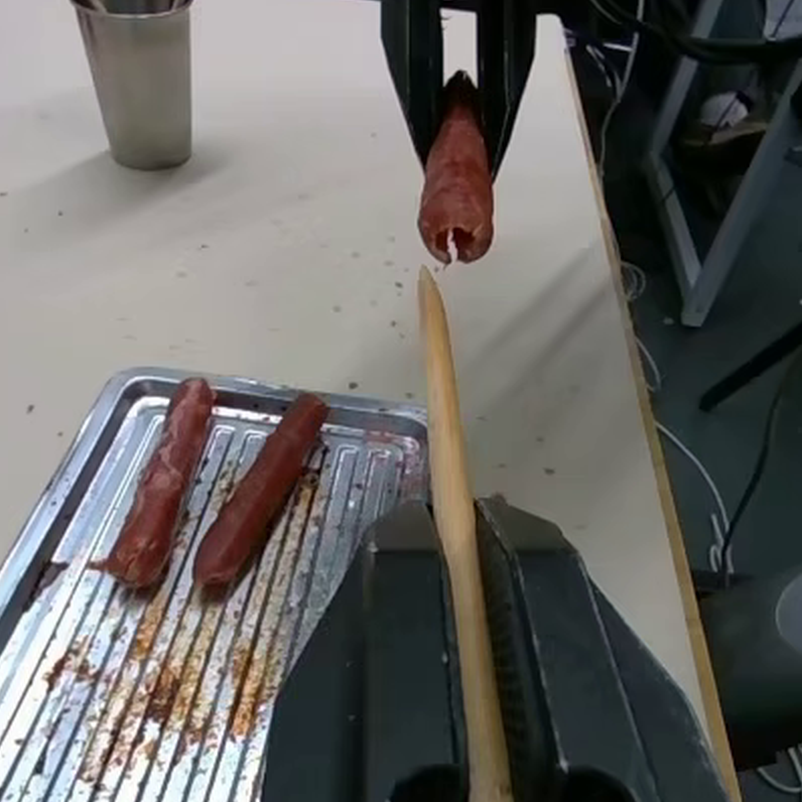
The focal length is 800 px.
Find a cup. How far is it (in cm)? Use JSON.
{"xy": [138, 41], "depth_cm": 40.5}
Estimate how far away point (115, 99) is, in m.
0.431
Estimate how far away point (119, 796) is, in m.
0.212
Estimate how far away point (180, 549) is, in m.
0.271
